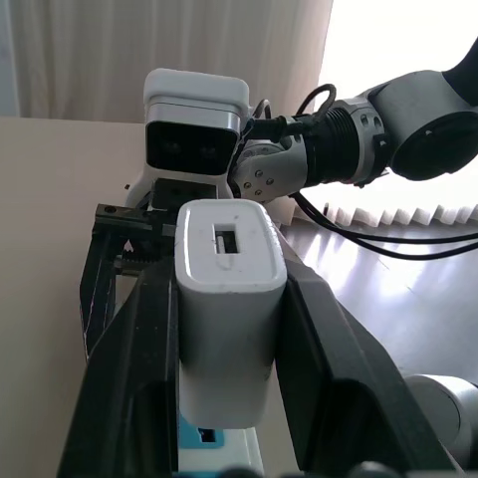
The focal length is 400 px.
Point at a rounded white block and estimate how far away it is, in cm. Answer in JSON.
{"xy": [225, 299], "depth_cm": 7.7}
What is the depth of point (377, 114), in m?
0.293
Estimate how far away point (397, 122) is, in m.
0.285
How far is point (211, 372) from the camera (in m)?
0.088
